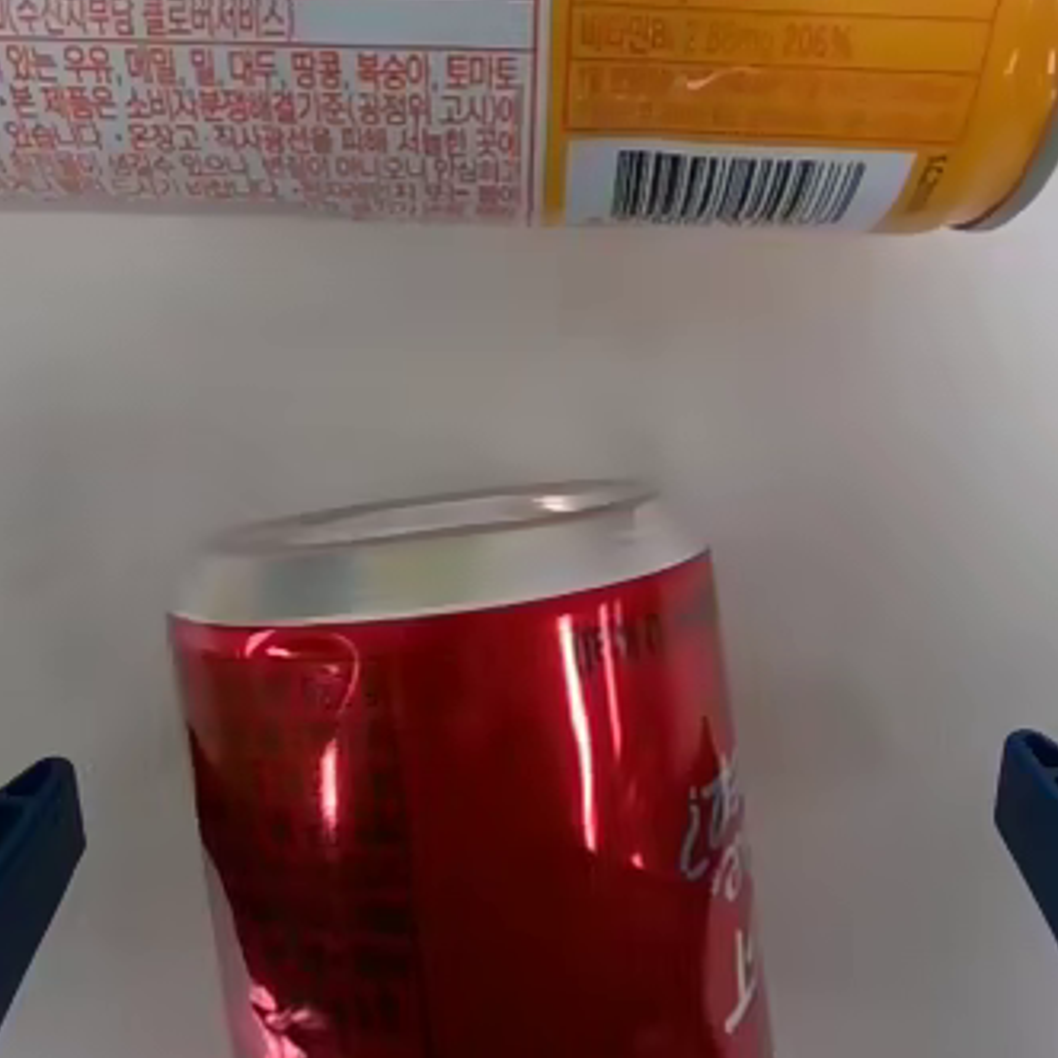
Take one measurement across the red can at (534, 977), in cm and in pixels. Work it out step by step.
Actual size ≈ 4.7 cm
Edge pixels: (229, 1016), (755, 949)
Size in the image = √((755 − 229)² + (1016 − 949)²) = 530 px
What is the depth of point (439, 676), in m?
0.099
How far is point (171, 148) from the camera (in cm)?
10.8
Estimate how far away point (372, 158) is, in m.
0.109
